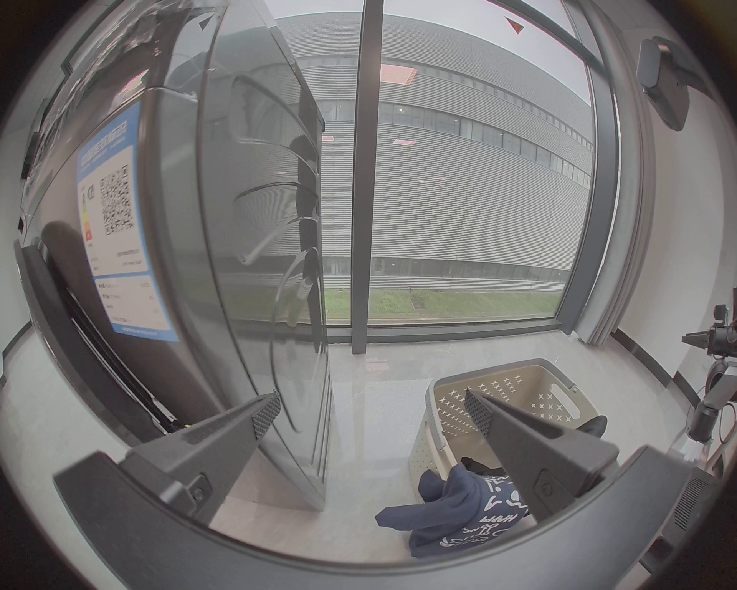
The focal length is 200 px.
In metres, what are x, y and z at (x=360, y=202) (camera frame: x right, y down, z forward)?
(-0.025, -0.308, 0.631)

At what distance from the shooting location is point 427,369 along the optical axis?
2.753ft

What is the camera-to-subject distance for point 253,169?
0.391 feet

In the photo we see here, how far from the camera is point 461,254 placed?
2.991 feet

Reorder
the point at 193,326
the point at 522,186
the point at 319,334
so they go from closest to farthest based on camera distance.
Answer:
the point at 193,326 < the point at 319,334 < the point at 522,186

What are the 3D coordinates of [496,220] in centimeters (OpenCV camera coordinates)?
(63.4, -36.6, 84.4)

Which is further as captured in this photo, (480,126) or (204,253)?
(480,126)

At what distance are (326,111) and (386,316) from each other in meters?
0.960

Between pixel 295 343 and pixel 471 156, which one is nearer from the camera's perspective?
pixel 295 343

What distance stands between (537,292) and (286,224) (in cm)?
146.9

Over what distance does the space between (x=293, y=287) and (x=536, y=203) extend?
123.5 centimetres

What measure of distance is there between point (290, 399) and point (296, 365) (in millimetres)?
46

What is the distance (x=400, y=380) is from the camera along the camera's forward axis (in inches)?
30.87

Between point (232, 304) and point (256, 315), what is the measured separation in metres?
0.034

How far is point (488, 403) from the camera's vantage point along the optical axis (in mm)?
77

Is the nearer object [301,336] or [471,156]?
[301,336]

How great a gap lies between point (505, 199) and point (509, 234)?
17.8 centimetres

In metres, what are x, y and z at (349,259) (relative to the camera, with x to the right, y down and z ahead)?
(-0.079, -0.151, 0.841)

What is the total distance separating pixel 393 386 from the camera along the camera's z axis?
29.74 inches

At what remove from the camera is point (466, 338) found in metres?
1.036

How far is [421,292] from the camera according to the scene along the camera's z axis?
3.247 ft

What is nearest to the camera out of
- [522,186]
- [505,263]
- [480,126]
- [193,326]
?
[193,326]

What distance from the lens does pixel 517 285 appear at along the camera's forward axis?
1.021 meters
